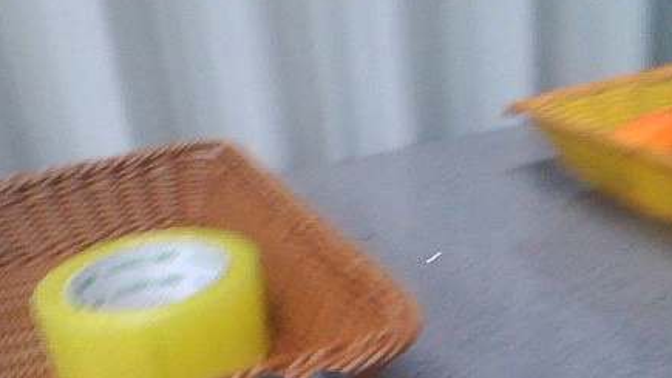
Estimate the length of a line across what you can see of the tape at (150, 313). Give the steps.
Actual span ≈ 10.3 cm
Opposite edges: (45, 344), (261, 280)
Span in the image = √((261 - 45)² + (344 - 280)²) = 225 px
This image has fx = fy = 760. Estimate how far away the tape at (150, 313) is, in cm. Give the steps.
Distance = focal length × actual span / span in the image = 760 × 10.3 / 225 = 34.8 cm
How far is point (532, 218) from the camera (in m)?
0.540
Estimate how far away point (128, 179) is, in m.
0.552
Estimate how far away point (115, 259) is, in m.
0.398
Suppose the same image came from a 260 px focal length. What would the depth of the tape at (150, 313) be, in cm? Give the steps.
Distance = focal length × actual span / span in the image = 260 × 10.3 / 225 = 11.9 cm
